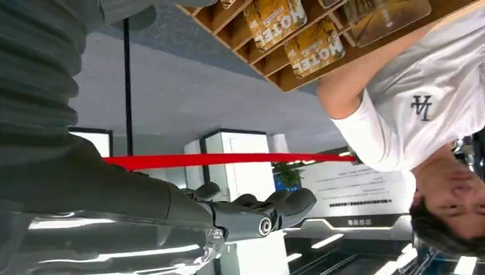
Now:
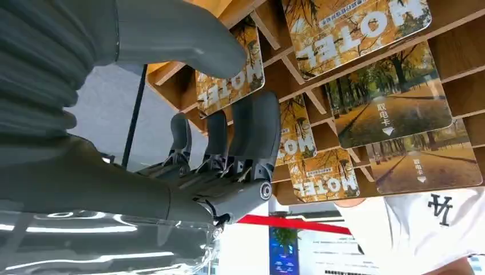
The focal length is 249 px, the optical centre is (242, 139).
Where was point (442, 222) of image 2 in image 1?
[423, 119]
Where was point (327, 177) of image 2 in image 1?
[318, 49]
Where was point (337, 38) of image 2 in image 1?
out of view
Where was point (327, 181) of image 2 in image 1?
[319, 52]
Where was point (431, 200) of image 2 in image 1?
[413, 101]
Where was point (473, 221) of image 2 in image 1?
[451, 112]
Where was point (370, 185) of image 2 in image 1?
[353, 49]
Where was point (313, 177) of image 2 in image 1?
[307, 53]
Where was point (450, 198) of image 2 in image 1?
[429, 96]
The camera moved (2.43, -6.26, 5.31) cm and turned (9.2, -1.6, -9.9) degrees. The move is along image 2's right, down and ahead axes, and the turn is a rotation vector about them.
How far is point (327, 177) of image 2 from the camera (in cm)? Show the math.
In image 1: (318, 49)
Lens distortion: small
Without the rotation = (318, 49) rotated by (-9.2, 1.6, 9.9) degrees = (333, 106)
Parallax in y = 106 − 177 = -71 px
Pixels from centre = 106 − 139 = -33 px
Depth = (focal length × move down − pixels from centre × move ahead) ÷ parallax = (249 × (-6.26) − (-33) × 5.31) ÷ (-71) = (-1558.74 − (-175.23)) ÷ (-71) = -1383.51 ÷ (-71) = 19.5 cm
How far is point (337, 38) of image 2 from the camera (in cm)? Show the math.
In image 1: out of view, so can't triangulate
Estimated depth ≈ 10.6 cm
